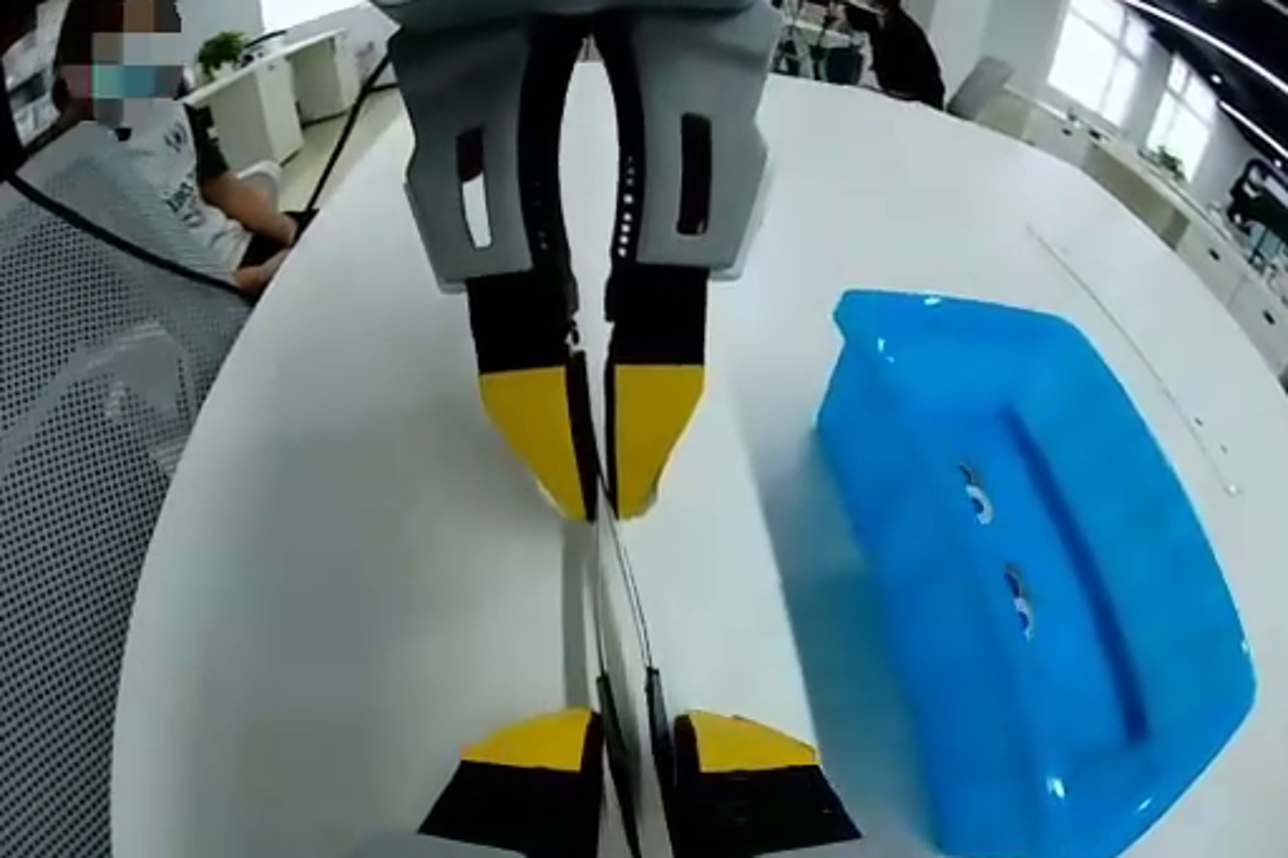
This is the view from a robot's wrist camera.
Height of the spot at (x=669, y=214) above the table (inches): 3
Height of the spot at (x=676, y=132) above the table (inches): 4
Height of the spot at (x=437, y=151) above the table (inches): 4
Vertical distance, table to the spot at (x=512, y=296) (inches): 3
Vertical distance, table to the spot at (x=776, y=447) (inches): 0
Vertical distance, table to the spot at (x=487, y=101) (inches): 4
